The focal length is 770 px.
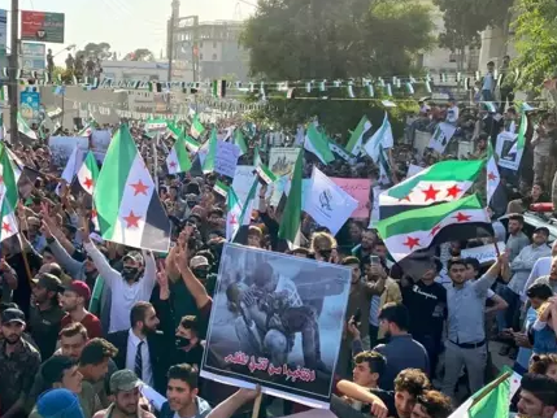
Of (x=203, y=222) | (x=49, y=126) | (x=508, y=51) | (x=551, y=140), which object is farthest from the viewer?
(x=508, y=51)

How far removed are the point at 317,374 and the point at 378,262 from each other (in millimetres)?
3638

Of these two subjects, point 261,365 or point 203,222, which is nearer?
point 261,365

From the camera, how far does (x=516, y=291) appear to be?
8475 mm

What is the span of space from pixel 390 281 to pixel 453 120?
1618 centimetres

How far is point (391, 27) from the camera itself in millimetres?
34541

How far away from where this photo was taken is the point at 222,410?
395cm

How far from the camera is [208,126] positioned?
38901 millimetres

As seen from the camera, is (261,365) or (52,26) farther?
(52,26)

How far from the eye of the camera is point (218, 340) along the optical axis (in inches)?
169

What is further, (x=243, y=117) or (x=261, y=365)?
(x=243, y=117)

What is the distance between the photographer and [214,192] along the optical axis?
13161 mm

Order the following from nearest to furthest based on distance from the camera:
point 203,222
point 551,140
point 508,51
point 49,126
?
point 203,222 < point 551,140 < point 49,126 < point 508,51

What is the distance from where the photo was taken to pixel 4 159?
825 centimetres

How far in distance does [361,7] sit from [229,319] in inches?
1283

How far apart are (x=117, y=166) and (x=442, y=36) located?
44339 millimetres

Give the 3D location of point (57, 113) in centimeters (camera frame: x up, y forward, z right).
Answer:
(427, 3396, -987)

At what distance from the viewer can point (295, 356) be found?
163 inches

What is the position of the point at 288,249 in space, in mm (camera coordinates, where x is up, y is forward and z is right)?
(-435, 8220, 109)

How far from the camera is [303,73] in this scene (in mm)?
34582

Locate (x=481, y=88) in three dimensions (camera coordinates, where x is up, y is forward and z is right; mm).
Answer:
(3775, 24521, 6351)

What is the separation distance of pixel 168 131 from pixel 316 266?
70.5ft

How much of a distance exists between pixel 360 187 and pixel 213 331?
7157 mm
